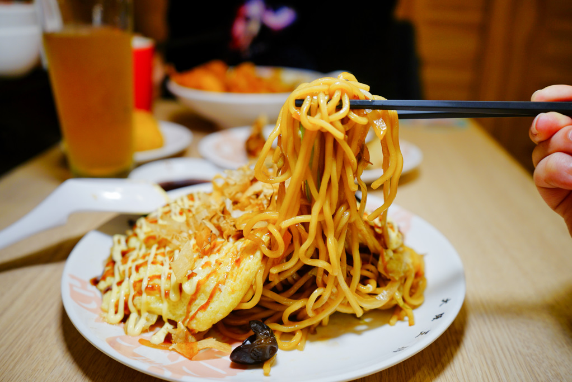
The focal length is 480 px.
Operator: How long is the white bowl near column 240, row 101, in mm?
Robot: The overall length of the white bowl near column 240, row 101 works out to 192 millimeters.
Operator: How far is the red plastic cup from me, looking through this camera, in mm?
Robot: The camera is separated from the red plastic cup by 573 millimeters.
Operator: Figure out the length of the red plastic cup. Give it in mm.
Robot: A ruler laid along the red plastic cup would read about 89 millimeters.
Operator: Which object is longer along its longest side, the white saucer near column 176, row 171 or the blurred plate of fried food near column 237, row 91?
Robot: When sizing up the white saucer near column 176, row 171 and the blurred plate of fried food near column 237, row 91, the larger one is the blurred plate of fried food.
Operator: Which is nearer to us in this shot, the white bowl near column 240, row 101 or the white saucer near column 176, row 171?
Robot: Of the white bowl near column 240, row 101 and the white saucer near column 176, row 171, the camera is closer to the white saucer.
